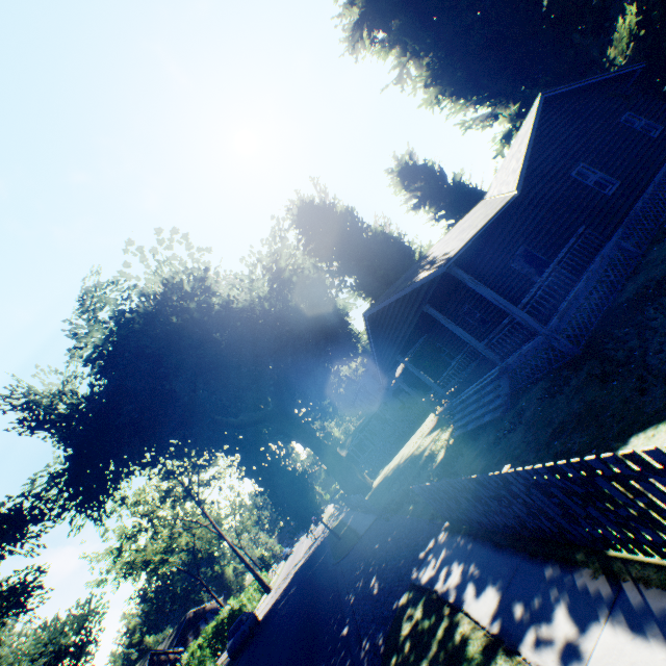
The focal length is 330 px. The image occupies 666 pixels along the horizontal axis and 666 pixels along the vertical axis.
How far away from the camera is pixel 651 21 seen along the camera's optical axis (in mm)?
15352

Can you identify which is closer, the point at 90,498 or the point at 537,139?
the point at 537,139

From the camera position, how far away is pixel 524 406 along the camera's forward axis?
10203 mm

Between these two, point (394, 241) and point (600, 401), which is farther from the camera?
point (394, 241)

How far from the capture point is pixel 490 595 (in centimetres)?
491

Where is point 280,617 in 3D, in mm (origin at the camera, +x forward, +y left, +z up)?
(20797, 3282, -17775)

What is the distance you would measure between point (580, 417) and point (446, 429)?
12578mm

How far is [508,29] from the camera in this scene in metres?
18.3

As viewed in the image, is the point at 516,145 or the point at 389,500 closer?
the point at 516,145

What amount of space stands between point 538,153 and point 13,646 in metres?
60.4

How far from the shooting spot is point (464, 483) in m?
5.64

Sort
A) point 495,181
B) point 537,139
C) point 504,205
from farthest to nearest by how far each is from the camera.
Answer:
point 495,181 > point 537,139 > point 504,205

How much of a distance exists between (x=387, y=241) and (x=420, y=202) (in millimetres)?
7871

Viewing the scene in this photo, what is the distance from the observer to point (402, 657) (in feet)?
18.7

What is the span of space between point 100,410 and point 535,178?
35.3 m

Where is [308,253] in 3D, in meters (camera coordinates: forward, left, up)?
(23.83, 1.75, 5.70)

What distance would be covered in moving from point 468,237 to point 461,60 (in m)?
16.8

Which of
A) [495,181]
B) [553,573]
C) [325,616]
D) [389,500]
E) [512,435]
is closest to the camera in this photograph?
[553,573]

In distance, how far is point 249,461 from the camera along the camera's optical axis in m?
38.0

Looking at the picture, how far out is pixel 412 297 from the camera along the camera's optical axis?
42.5ft

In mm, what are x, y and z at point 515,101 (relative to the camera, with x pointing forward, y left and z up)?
(19734, -10823, 13722)

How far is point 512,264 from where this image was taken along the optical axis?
48.4 ft

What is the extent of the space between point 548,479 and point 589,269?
9983 millimetres
